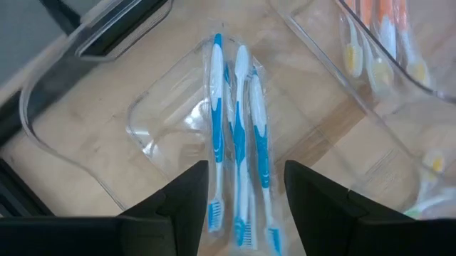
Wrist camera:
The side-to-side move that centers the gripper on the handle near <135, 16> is 10.5 cm left.
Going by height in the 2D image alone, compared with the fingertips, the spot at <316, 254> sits lower.
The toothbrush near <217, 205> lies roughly 12.2 cm from the fingertips.
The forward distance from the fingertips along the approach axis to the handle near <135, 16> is 15.8 cm.
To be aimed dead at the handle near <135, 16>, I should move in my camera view up.
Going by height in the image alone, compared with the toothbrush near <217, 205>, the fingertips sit higher.
